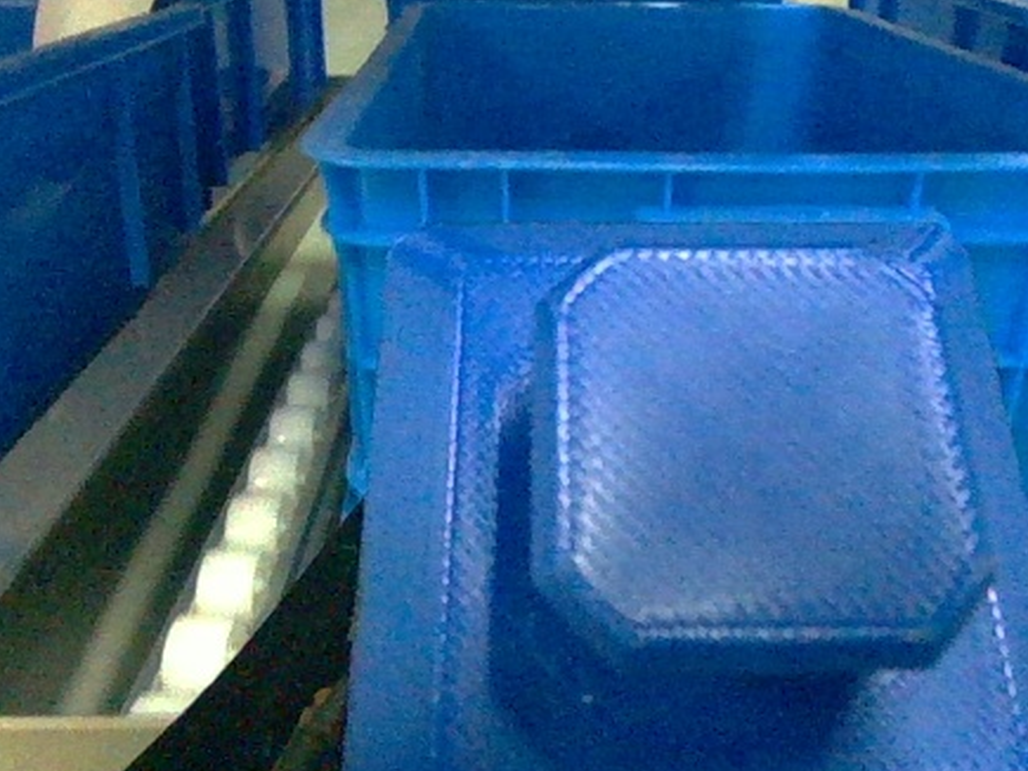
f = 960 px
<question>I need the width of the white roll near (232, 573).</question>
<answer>It measures about 26 mm.</answer>
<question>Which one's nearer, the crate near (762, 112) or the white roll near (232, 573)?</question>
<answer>The white roll is closest.</answer>
